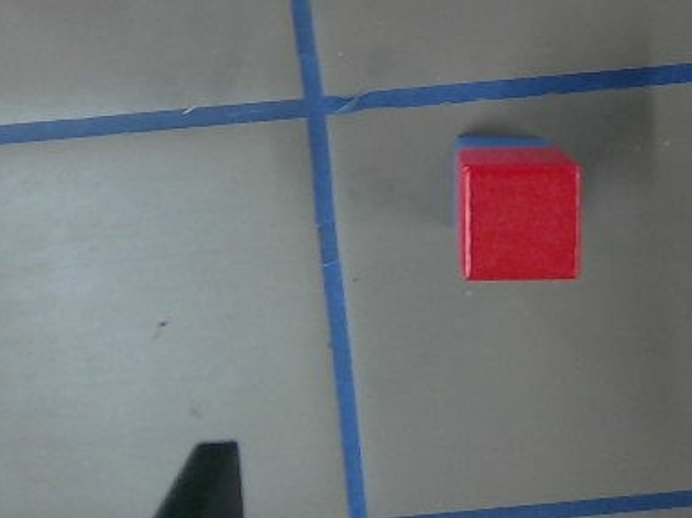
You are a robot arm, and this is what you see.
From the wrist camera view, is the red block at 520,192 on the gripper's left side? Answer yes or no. no
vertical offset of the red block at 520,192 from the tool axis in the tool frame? 0.8 in up
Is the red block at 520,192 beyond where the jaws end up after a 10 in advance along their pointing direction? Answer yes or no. no
